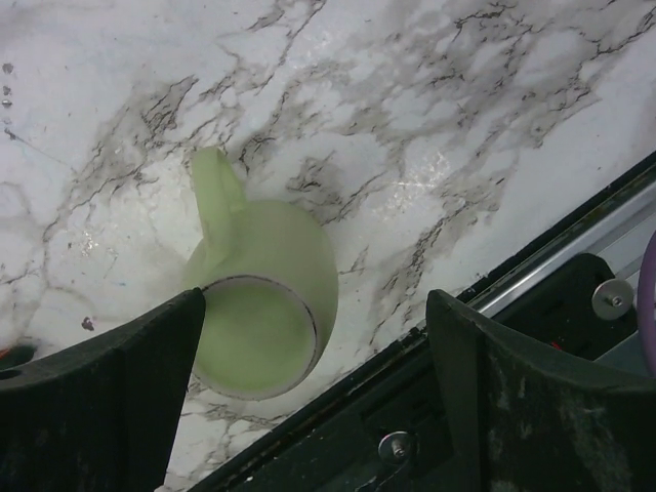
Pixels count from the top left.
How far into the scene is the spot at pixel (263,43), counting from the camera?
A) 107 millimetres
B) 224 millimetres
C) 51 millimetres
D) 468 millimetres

B

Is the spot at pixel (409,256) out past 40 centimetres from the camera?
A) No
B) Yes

A

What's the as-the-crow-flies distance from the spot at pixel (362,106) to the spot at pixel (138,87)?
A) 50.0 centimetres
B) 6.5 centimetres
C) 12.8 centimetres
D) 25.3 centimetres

C

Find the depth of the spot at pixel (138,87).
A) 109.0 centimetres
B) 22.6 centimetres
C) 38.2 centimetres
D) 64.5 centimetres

B

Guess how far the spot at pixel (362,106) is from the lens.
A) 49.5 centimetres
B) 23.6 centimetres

B

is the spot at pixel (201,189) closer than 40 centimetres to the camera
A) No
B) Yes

B

